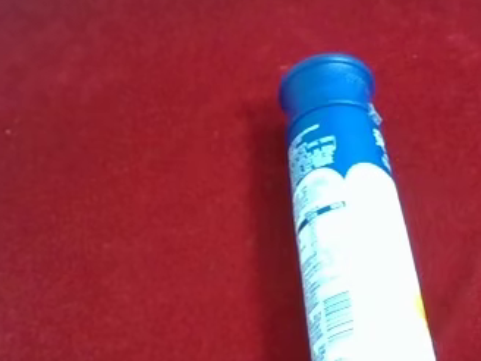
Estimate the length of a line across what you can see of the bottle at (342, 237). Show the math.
Actual size ≈ 4.8 cm
Opposite edges: (297, 243), (406, 230)
Apparent size = sqrt((406 - 297)^2 + (243 - 230)^2) = 110 px
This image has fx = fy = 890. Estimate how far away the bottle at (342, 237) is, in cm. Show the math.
Distance from the camera = focal length * actual size / apparent size = 890 * 4.8 / 110 = 38.8 cm
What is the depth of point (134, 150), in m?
0.467
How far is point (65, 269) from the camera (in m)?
0.427
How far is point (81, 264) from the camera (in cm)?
42.9
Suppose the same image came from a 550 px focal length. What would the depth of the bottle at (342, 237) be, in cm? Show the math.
Distance from the camera = focal length * actual size / apparent size = 550 * 4.8 / 110 = 24.0 cm
